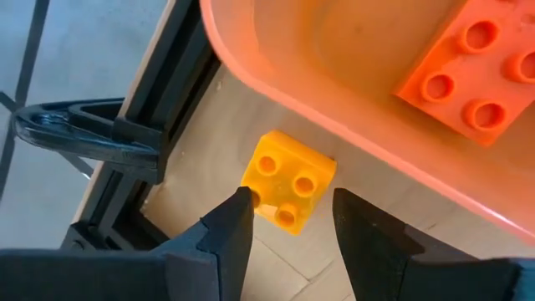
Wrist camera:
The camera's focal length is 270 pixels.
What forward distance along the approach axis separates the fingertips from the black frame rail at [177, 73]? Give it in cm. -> Estimated 2.2 cm.
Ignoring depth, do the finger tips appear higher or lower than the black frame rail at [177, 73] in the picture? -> The finger tips are lower in the picture.
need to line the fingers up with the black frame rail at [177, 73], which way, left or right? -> Left.
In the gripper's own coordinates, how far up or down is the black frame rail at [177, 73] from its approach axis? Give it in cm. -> The gripper should go 4.8 cm up.
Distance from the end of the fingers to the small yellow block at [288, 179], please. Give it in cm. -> Close to 1.2 cm.
